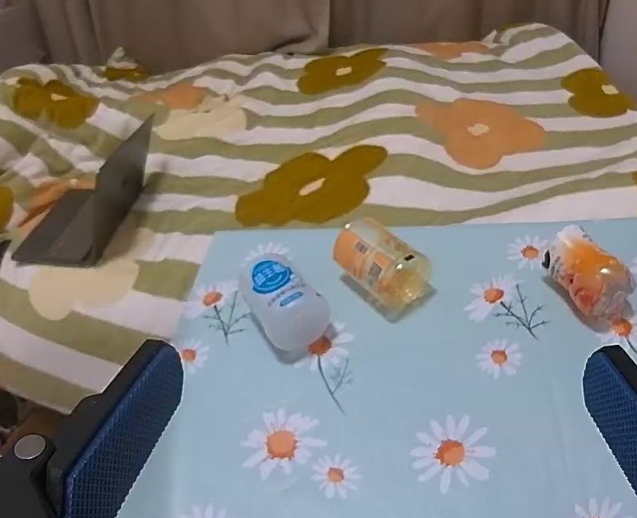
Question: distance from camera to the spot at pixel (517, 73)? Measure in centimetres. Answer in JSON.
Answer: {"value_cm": 118.9}

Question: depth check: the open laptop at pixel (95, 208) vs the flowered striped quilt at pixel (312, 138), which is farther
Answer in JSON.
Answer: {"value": "flowered striped quilt"}

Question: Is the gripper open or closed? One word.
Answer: Open

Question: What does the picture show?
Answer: Three bottles lie on a light blue daisy-print surface in front of a gripper, with an open laptop on a striped, flowered bedspread behind.

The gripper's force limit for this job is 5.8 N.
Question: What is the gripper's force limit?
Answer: The gripper's force limit is 5.8 N.

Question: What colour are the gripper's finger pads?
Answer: Dark blue

